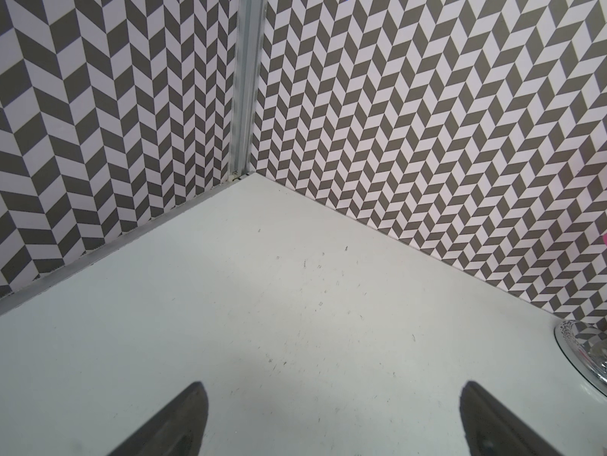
Question: Compare the spot at pixel [102, 109] with the spot at pixel [22, 40]: which one is closer to the camera?
Answer: The spot at pixel [22, 40].

Question: Note to self: check how much farther the spot at pixel [474, 241] is from the camera than the spot at pixel [273, 307].
Answer: ~6.7 inches.

Question: Tell me how far into the scene the spot at pixel [175, 329] sits, measured from the camera.
Answer: ~10.2 inches.

Question: distance from camera to the spot at pixel [373, 291]?
Answer: ~14.8 inches.

Question: I want to know how far the spot at pixel [175, 329] is from the spot at pixel [22, 40].
Answer: ~10.2 inches.

Question: Estimate how far the spot at pixel [373, 291] lies from the spot at pixel [102, 109] in the physical scene.
Answer: ~15.7 inches.

Question: Please report the distance between the lens and the spot at pixel [290, 335].
Answer: ~11.1 inches.

Question: Estimate how far the spot at pixel [474, 241] lies from the spot at pixel [290, 335] in the physical scene.
Answer: ~16.4 inches.

